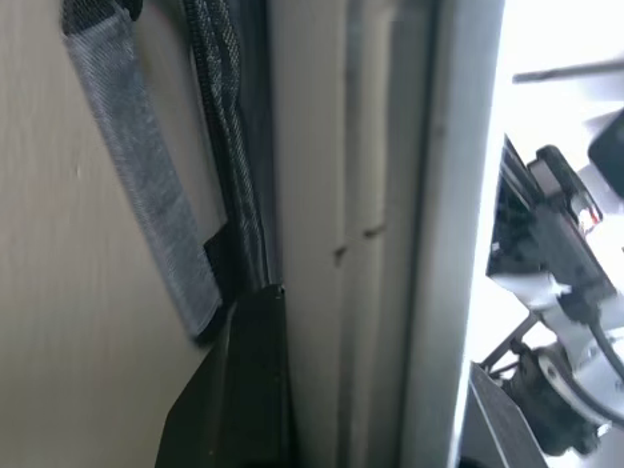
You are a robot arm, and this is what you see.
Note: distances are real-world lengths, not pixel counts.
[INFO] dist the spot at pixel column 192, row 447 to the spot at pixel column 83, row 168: 4.8cm
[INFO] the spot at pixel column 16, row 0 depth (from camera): 7.2cm
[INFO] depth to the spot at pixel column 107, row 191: 8.7cm
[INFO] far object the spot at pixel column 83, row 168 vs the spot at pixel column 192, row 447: The spot at pixel column 83, row 168
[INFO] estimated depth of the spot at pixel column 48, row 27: 7.6cm
